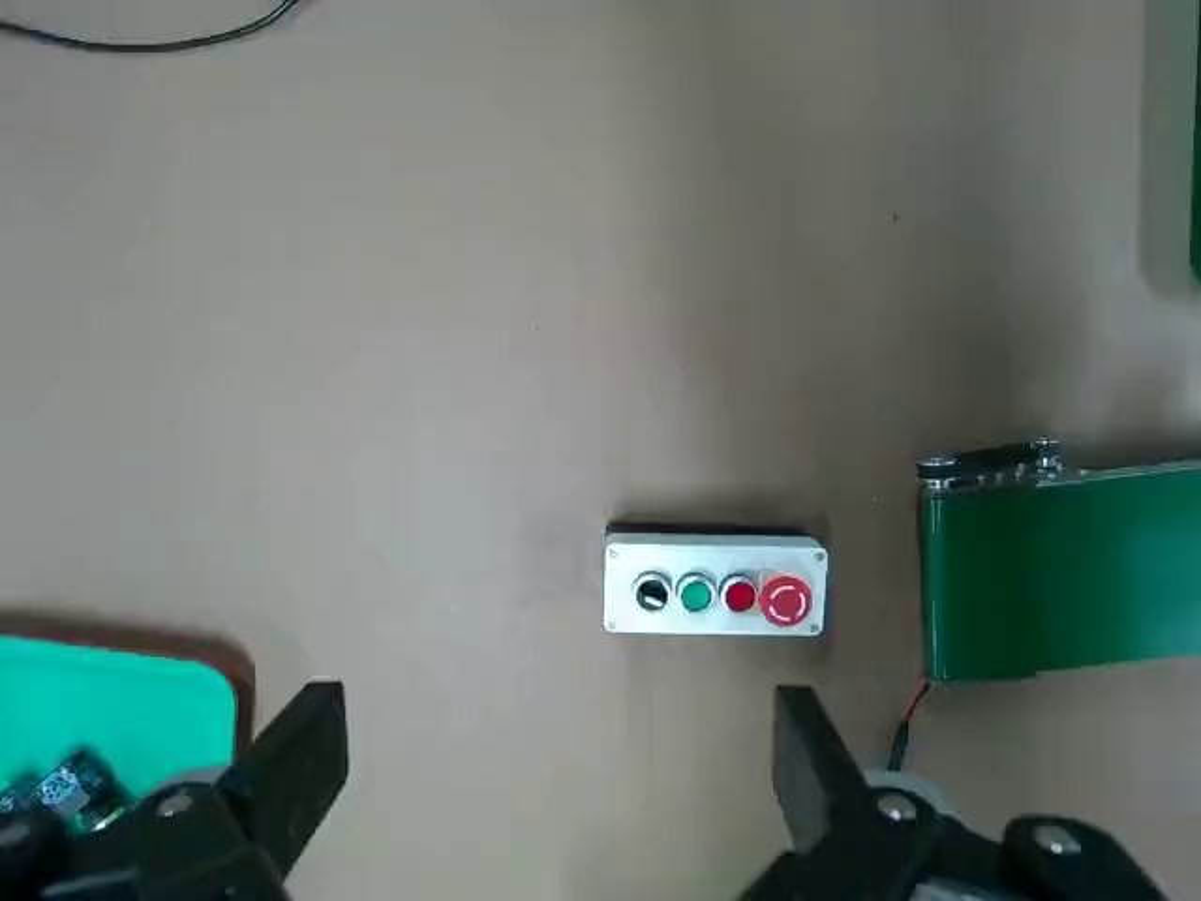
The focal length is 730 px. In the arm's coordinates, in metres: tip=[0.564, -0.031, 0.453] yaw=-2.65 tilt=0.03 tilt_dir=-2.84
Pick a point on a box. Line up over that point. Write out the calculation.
Box: pixel (714, 588)
Going straight down, the gripper lands at: (587, 449)
Error right in the image ≈ 0.094 m
Error up in the image ≈ -0.097 m
Image right, in the arm's axes = (cos(yaw), sin(yaw)) = (cos(-2.65), sin(-2.65)) = (-0.882, -0.472)
Image up, in the arm's axes = (-sin(yaw), cos(yaw)) = (0.472, -0.882)
Move = error right × image right + error up × image up = 0.094 × (-0.882, -0.472) + (-0.097) × (0.472, -0.882) = (-0.129, 0.041) m
New position = tip + move = (0.564, -0.031) + (-0.129, 0.041) = (0.435, 0.010) m
Distance to move = √((-0.129)² + 0.041²) = 0.135 m
Lined up to begin with (within 0.02 m)? 0.135 ≥ 0.02, so no
